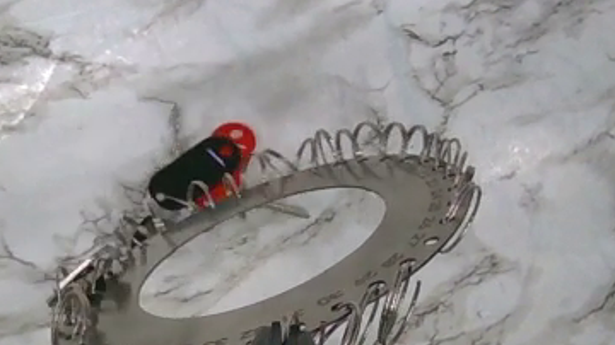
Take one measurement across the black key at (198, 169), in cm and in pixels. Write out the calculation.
Physical size ~ 4.8 cm
Edges: (154, 198), (237, 146)
Size in pixels = sqrt((237 - 154)**2 + (198 - 146)**2) = 98 px
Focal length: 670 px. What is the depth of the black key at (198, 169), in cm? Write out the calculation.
Distance from the camera = focal length * physical size / size in pixels = 670 * 4.8 / 98 = 32.8 cm
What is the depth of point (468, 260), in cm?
36.6
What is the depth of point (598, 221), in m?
0.371
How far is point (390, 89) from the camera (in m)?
0.335
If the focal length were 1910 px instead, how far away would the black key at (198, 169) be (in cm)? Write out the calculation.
Distance from the camera = focal length * physical size / size in pixels = 1910 * 4.8 / 98 = 93.6 cm
